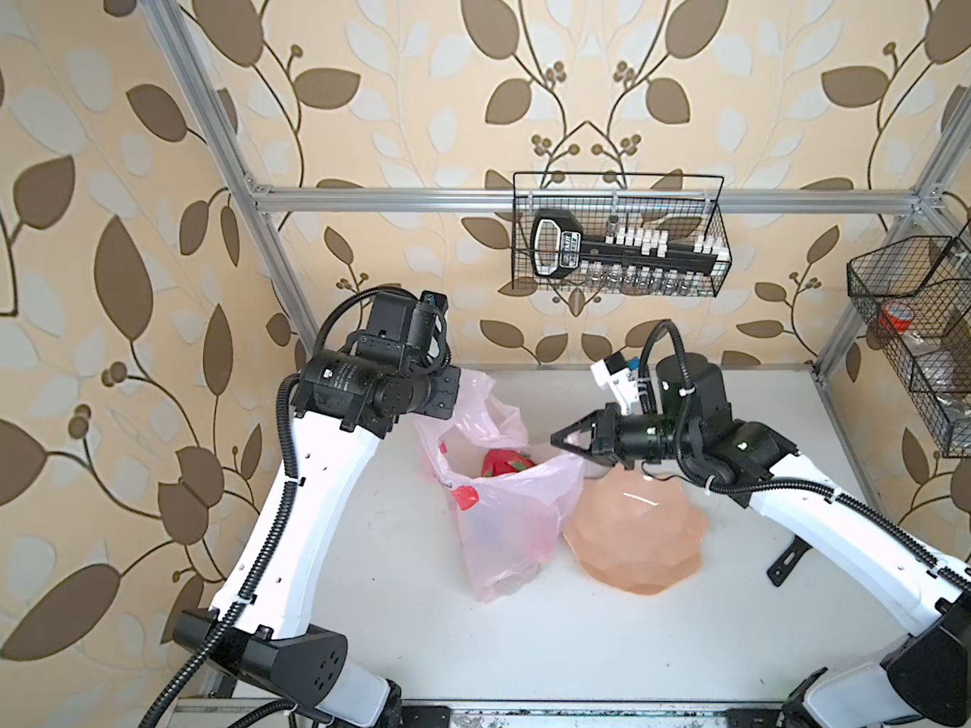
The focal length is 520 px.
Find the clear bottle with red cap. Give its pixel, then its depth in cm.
(938, 362), 80.3 cm
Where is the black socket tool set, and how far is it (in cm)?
(559, 244), 85.0 cm
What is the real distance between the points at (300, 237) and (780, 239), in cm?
91.6
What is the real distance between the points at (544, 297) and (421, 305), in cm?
63.5
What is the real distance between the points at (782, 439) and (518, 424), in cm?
36.6
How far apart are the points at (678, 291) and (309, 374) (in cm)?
65.0
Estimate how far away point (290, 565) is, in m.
0.413
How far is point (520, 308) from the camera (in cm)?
113.7
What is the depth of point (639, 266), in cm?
87.8
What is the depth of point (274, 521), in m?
0.412
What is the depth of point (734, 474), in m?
0.539
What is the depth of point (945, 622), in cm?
40.8
